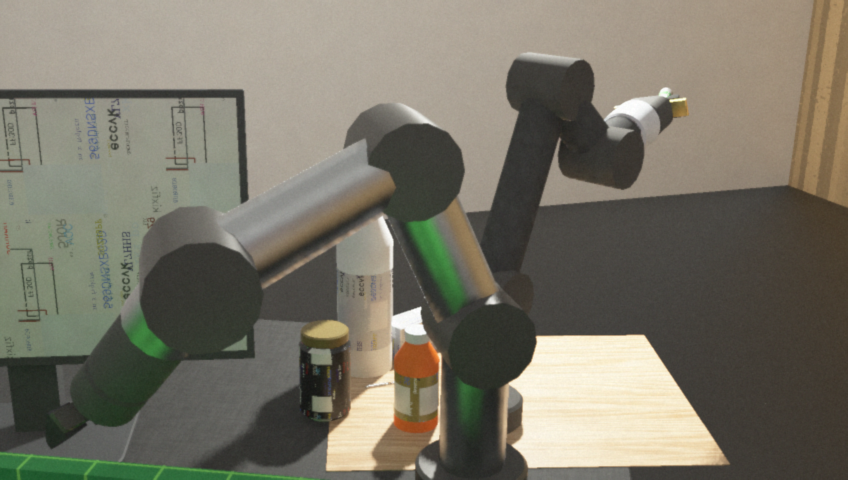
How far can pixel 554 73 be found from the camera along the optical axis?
113.0 centimetres

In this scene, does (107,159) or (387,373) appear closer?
(107,159)

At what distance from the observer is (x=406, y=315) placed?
55.71 inches

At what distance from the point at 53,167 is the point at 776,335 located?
8.661 ft

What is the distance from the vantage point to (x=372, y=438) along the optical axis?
46.55 inches

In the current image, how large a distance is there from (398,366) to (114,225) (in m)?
0.37

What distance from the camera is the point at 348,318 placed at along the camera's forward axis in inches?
51.80

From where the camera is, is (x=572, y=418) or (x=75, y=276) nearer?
(x=75, y=276)

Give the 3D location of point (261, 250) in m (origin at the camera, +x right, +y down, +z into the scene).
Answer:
(-0.135, 0.009, 0.807)

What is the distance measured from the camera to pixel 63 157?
1059mm

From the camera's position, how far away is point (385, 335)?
4.373 feet

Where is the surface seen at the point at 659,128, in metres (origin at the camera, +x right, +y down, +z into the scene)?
(0.311, -0.147, 1.286)

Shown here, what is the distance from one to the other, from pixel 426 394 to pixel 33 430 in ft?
1.55

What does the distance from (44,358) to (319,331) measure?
320 mm

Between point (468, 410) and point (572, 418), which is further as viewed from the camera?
point (572, 418)

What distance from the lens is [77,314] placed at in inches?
43.98

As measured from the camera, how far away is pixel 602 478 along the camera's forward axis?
3.638 feet
